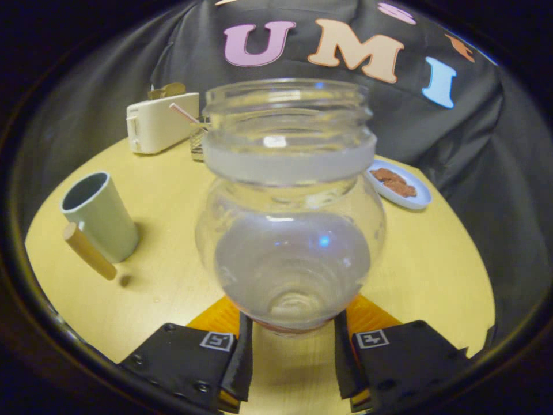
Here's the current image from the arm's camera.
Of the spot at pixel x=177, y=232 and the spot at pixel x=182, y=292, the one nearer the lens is the spot at pixel x=182, y=292.
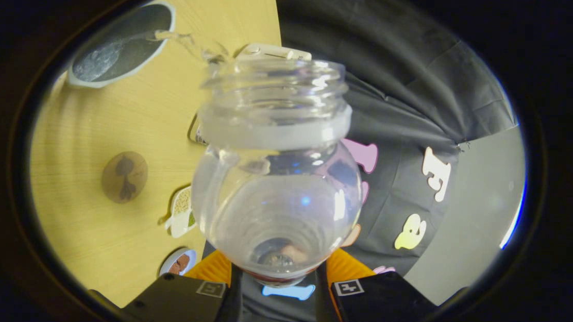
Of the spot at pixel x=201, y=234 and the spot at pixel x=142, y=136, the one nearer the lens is the spot at pixel x=142, y=136.
